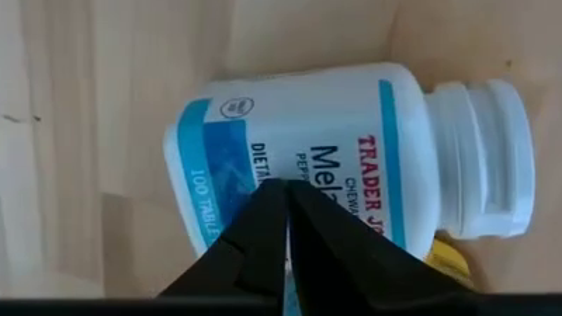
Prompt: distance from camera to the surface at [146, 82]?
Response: About 144 mm from the camera.

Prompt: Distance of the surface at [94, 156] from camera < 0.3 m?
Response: Yes.

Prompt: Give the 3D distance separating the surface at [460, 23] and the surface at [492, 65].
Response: Estimated: 15 mm.

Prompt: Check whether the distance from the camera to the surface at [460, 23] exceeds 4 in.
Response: Yes.

